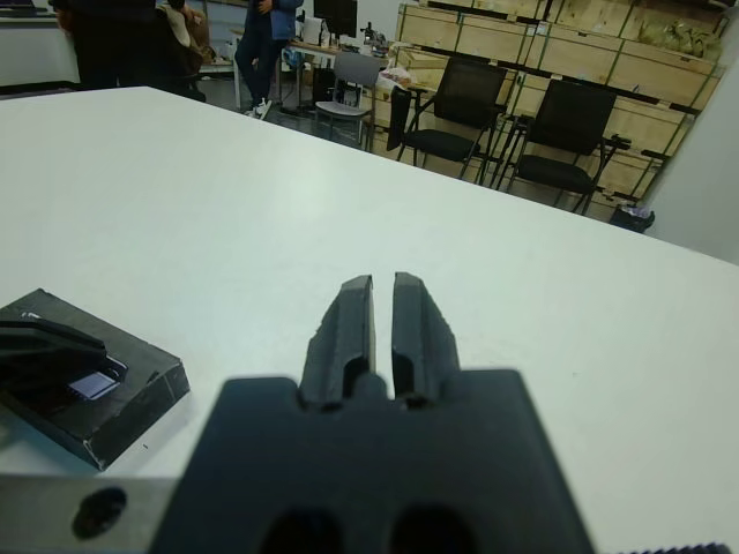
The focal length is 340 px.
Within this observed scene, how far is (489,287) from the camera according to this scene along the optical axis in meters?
0.33

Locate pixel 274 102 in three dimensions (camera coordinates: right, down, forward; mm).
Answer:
(-1052, -1907, 3358)

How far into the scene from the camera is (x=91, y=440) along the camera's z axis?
0.14m

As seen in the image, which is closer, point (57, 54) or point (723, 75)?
point (723, 75)

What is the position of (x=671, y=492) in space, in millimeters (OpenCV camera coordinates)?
(165, 112, 190)

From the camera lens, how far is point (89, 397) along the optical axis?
0.16 m

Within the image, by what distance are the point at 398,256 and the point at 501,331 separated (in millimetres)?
126

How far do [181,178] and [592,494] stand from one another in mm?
492

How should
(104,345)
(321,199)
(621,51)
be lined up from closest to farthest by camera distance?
(104,345)
(321,199)
(621,51)

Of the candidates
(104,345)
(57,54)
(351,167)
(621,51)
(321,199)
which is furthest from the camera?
(57,54)

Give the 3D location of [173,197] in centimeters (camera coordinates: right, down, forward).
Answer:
(-22.5, -10.7, 37.1)

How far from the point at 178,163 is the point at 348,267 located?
12.13 inches

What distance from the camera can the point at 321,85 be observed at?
132.08 inches

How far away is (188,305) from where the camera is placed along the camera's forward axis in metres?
0.25

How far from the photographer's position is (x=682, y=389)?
0.847 ft

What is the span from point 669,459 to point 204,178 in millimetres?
515

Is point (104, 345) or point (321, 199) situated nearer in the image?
point (104, 345)

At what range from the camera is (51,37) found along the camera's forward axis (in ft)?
8.31

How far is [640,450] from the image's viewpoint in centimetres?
21.0

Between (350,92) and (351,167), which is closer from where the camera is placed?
(351,167)

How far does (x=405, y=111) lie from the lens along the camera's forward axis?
2.32 meters

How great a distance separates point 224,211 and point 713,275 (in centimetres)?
60.7

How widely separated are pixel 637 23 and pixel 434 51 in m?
1.38
